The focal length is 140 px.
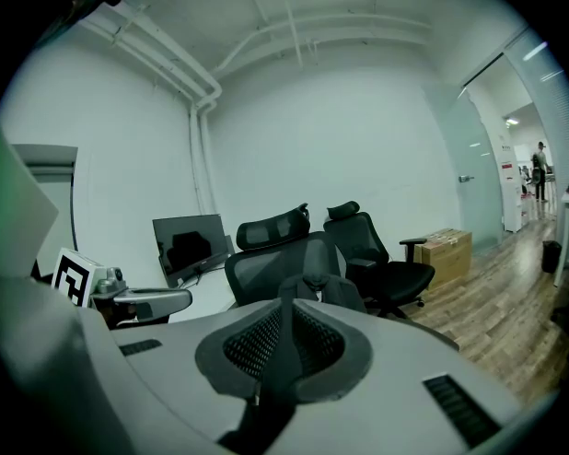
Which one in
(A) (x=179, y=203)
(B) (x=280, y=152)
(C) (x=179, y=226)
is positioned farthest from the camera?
(B) (x=280, y=152)

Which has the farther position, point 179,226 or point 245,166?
point 245,166

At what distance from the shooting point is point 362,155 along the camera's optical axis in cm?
141.2

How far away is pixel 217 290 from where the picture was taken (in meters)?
0.711

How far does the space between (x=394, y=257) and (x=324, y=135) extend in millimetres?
1680

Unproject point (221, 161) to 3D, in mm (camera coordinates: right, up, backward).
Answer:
(-842, 881, -1677)

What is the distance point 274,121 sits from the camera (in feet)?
5.089

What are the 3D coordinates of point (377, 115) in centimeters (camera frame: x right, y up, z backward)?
(119.4, 145.6, -131.9)

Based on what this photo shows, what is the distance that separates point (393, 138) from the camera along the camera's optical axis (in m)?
1.305

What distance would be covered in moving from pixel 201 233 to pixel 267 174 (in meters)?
0.993

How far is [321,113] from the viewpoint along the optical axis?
1.457 metres

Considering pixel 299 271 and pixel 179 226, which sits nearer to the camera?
pixel 299 271

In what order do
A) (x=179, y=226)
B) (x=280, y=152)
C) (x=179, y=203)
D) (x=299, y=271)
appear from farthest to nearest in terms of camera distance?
(x=280, y=152) > (x=179, y=203) > (x=179, y=226) > (x=299, y=271)

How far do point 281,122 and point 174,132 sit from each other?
51.31 inches

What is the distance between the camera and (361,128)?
4.542 feet

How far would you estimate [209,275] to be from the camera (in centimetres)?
103.4

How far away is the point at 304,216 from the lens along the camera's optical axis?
2.367 feet

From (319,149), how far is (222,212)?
1.419 meters

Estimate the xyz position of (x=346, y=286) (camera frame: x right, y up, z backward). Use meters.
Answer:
(0.235, -0.225, -0.479)

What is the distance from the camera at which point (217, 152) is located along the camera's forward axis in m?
1.682

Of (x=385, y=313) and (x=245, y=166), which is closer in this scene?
(x=385, y=313)

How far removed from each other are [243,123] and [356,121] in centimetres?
148.2

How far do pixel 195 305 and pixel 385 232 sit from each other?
1834 mm
